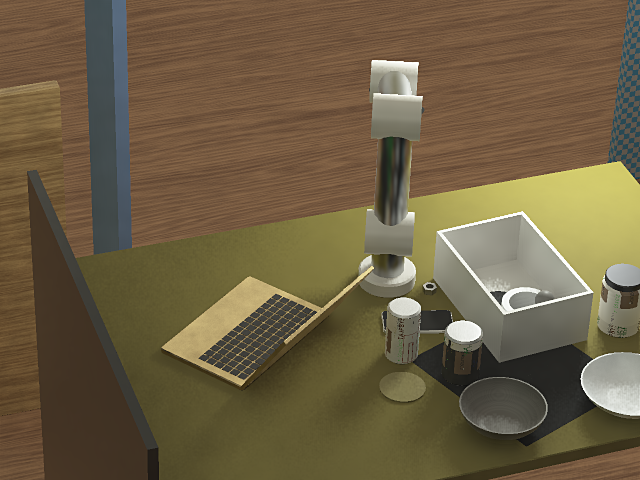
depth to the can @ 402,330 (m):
4.26
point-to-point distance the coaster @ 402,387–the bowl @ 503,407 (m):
0.20
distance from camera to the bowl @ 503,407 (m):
4.21
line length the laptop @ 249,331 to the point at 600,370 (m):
0.70
